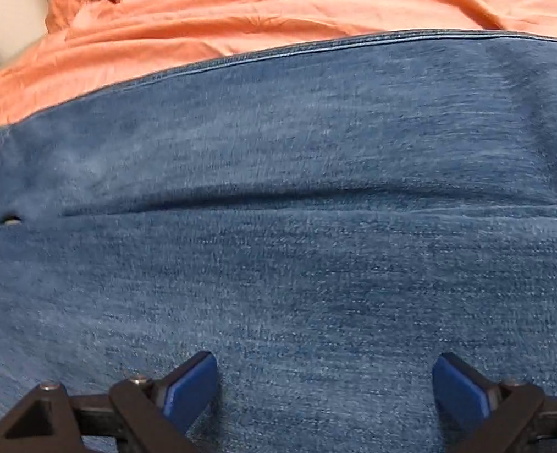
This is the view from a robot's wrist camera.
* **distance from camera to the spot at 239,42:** 358 mm
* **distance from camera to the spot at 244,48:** 348 mm
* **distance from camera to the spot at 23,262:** 233 mm
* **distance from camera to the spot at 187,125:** 290 mm
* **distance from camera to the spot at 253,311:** 166 mm
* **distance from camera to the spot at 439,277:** 146 mm
